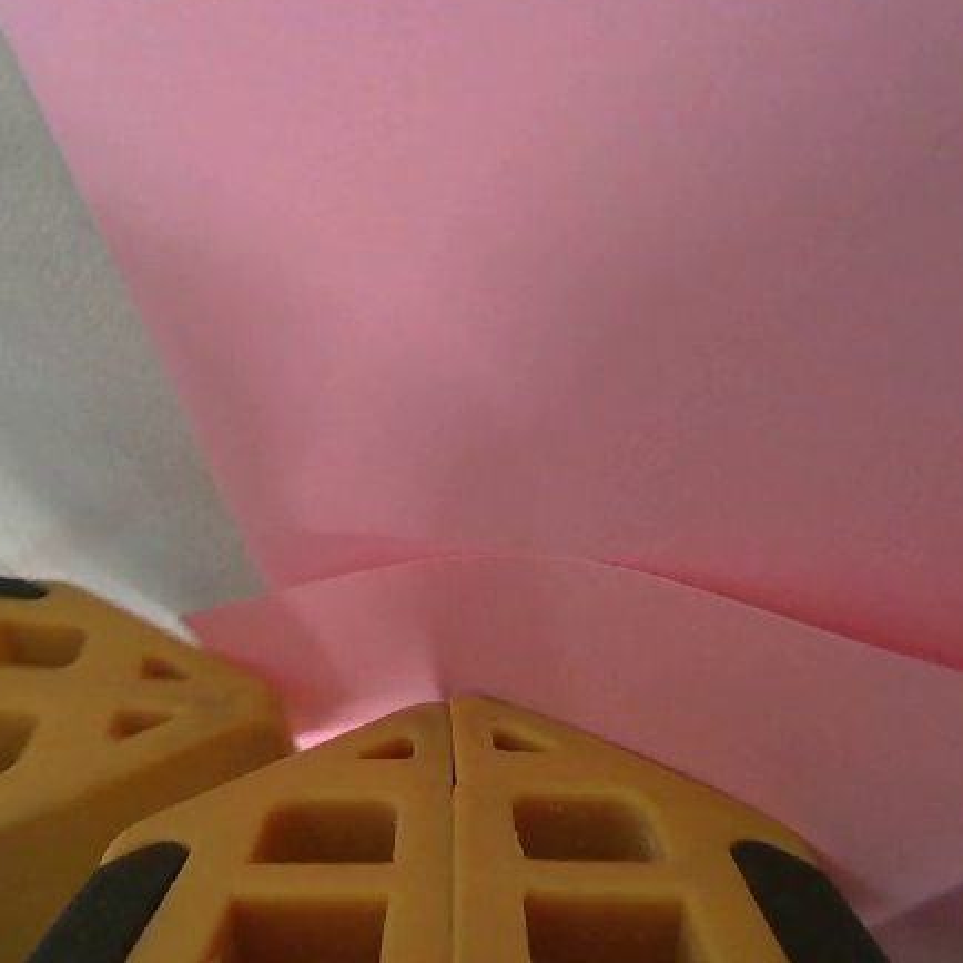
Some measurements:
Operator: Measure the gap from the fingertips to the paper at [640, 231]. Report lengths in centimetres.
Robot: 6.2cm
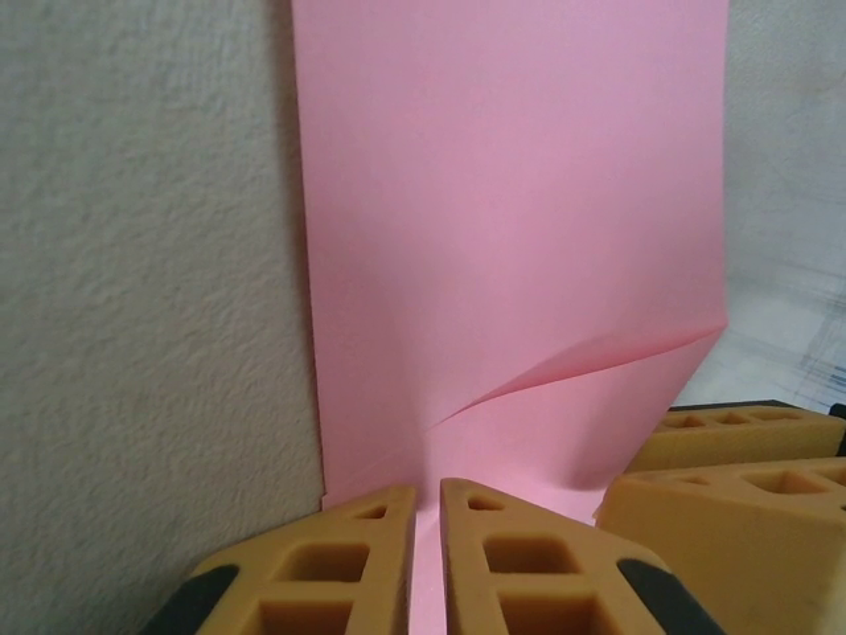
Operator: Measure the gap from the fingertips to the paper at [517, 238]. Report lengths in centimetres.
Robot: 5.0cm
